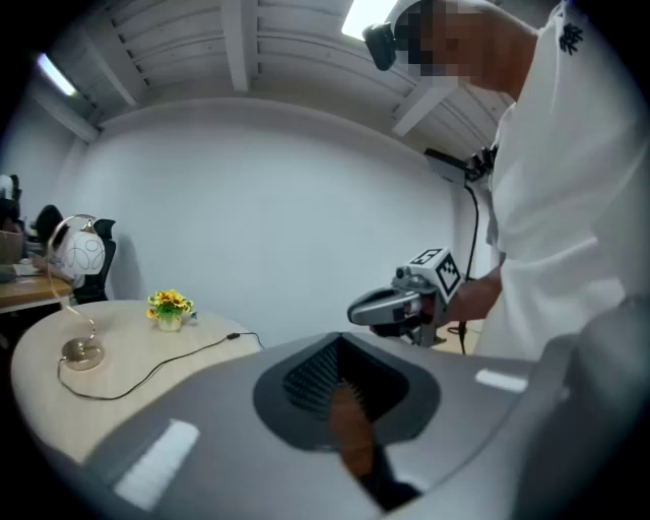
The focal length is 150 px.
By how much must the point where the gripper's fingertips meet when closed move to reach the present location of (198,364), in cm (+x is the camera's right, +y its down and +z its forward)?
(-42.2, 29.4, 23.9)

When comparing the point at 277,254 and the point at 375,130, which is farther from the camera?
the point at 375,130

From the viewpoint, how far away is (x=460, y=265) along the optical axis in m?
1.51

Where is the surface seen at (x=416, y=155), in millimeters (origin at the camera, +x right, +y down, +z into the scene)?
(1083, -1215, 1479)

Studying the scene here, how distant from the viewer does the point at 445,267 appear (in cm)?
20.2

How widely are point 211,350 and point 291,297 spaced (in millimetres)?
744

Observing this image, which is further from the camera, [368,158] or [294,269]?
[368,158]

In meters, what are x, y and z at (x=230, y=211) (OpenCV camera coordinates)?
(-0.750, -0.355, 1.055)

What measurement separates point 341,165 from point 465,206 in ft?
5.28

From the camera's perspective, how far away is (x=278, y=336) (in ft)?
3.74

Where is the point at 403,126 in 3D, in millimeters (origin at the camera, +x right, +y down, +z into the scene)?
(790, -1339, 1180)

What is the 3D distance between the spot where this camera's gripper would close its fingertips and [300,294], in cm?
111.9

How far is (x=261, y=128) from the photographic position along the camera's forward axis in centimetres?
108.9

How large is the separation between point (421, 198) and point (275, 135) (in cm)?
160.9

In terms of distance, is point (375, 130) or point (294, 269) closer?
point (294, 269)

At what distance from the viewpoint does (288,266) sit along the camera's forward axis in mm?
1163

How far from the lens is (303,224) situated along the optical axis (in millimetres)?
1187

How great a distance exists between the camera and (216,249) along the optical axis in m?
1.03

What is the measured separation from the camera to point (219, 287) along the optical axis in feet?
3.40

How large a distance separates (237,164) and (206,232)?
61.4 centimetres

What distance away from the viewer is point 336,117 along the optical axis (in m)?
1.25

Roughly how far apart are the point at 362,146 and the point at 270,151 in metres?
0.88

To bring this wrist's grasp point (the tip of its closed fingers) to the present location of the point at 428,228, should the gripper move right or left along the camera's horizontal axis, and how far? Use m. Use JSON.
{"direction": "right", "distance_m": 1.104}

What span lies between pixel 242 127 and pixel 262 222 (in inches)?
38.27

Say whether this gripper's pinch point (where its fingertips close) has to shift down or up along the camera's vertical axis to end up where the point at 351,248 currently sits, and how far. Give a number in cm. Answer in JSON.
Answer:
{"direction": "up", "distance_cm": 12.9}
